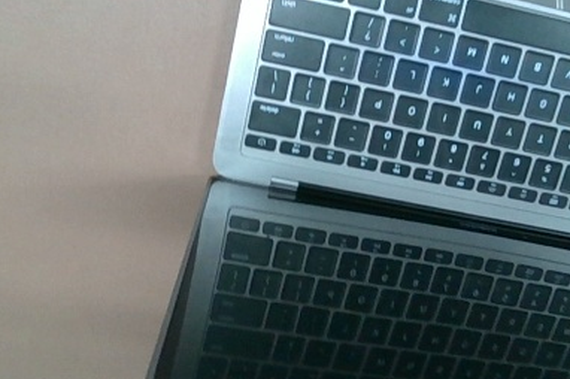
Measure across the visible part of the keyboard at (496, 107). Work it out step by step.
Real span ≈ 9.8 cm
Endpoints: (478, 191), (518, 10)
Span in pixels = √((518 − 478)² + (191 − 10)²) = 185 px
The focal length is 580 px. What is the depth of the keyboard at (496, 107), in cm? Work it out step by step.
Depth = focal length × real span / span in pixels = 580 × 9.8 / 185 = 30.7 cm
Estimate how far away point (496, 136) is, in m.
0.316
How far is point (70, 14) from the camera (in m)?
0.295
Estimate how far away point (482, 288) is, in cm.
24.2
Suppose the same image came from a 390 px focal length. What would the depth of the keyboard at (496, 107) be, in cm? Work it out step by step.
Depth = focal length × real span / span in pixels = 390 × 9.8 / 185 = 20.7 cm
